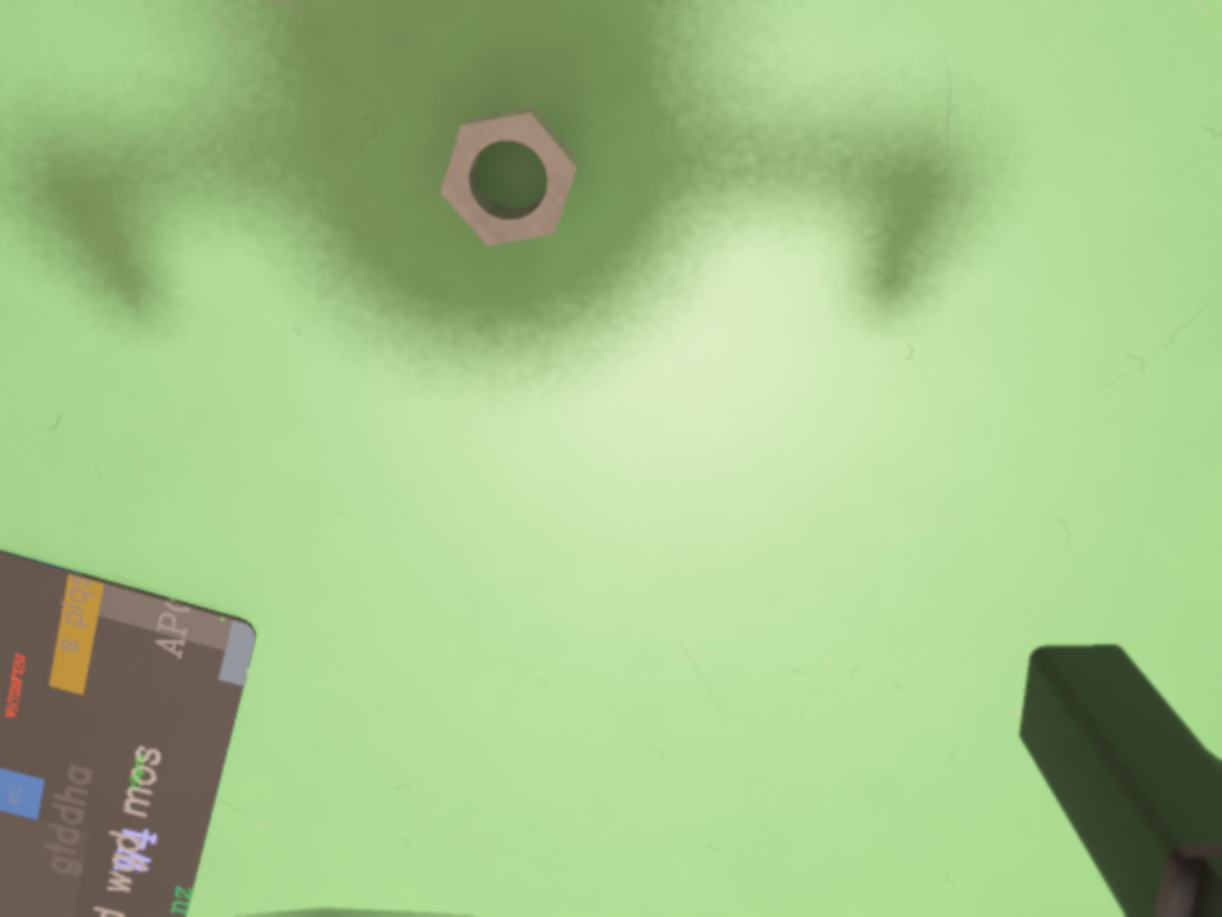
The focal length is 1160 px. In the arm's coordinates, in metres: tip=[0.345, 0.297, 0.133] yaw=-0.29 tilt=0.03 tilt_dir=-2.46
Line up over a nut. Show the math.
Nut: pixel (491, 213)
Going straight down, the gripper lands at: (544, 413)
Error right in the image ≈ -0.006 m
Error up in the image ≈ 0.032 m
Image right, in the arm's axes = (cos(yaw), sin(yaw)) = (cos(-0.29), sin(-0.29)) = (0.958, -0.286)
Image up, in the arm's axes = (-sin(yaw), cos(yaw)) = (0.286, 0.958)
Move = error right × image right + error up × image up = -0.006 × (0.958, -0.286) + 0.032 × (0.286, 0.958) = (0.003, 0.032) m
Goal = tip + move = (0.345, 0.297) + (0.003, 0.032) = (0.348, 0.329) m
Distance to move = √(0.003² + 0.032²) = 0.032 m
Lined up to begin with (within 0.02 m)? 0.032 ≥ 0.02, so no
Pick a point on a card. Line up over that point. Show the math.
Card: pixel (109, 742)
Going straight down, the gripper lands at: (544, 413)
Error right in the image ≈ -0.077 m
Error up in the image ≈ -0.058 m
Image right, in the arm's axes = (cos(yaw), sin(yaw)) = (cos(-0.29), sin(-0.29)) = (0.958, -0.286)
Image up, in the arm's axes = (-sin(yaw), cos(yaw)) = (0.286, 0.958)
Move = error right × image right + error up × image up = -0.077 × (0.958, -0.286) + (-0.058) × (0.286, 0.958) = (-0.090, -0.034) m
Goal = tip + move = (0.345, 0.297) + (-0.090, -0.034) = (0.255, 0.263) m
Distance to move = √((-0.090)² + (-0.034)²) = 0.096 m
Lined up to begin with (within 0.02 m)? 0.096 ≥ 0.02, so no
